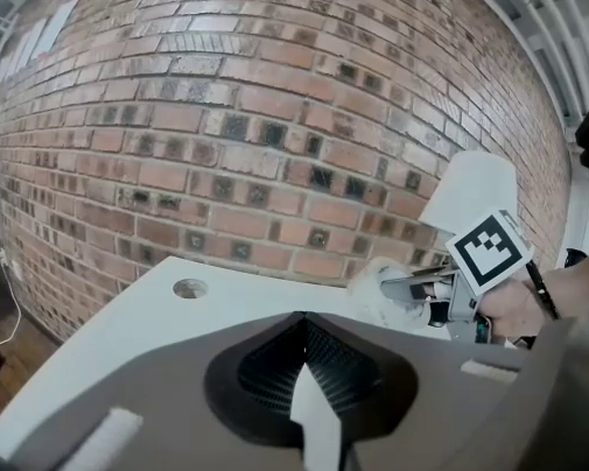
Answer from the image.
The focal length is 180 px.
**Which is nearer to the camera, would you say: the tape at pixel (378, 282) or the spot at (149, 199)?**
tape at pixel (378, 282)

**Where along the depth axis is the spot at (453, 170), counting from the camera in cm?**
25.3

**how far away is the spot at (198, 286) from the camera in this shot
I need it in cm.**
28.6

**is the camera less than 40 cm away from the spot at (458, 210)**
Yes

